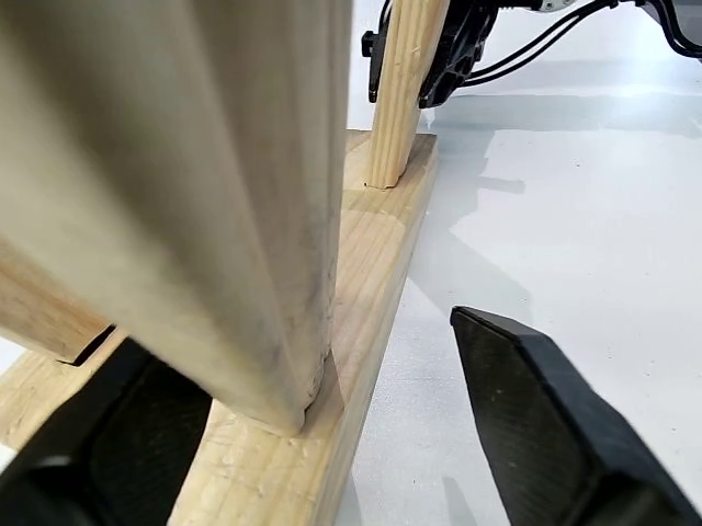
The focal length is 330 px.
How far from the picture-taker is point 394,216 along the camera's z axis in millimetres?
183

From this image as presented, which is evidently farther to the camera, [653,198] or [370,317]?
[653,198]

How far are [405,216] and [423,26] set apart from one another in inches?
3.34

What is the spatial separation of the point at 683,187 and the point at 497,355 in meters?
0.237

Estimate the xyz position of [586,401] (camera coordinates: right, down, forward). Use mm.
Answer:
(40, 19, 56)

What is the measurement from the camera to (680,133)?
251mm

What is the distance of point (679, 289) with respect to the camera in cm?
15.8

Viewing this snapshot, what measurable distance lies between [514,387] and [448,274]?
119 millimetres

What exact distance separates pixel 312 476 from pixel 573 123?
323mm

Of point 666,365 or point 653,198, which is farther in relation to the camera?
point 653,198

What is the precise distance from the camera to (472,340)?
86mm

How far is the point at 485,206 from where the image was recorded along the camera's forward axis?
214 millimetres

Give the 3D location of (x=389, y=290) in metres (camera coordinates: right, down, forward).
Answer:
(0.018, 0.002, 0.153)

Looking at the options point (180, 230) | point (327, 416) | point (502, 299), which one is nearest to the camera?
point (180, 230)

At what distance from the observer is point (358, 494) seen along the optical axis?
117mm

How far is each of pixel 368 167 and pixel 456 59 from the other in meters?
0.070

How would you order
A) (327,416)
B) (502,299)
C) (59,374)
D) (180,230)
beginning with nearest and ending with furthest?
(180,230) < (327,416) < (59,374) < (502,299)

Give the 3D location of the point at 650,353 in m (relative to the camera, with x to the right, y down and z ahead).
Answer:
(0.125, 0.027, 0.139)

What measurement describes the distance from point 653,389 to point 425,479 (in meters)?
0.096

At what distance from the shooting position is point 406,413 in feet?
0.438

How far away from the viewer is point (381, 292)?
0.144 metres

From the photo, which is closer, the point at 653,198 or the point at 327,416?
the point at 327,416

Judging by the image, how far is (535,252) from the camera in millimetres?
184
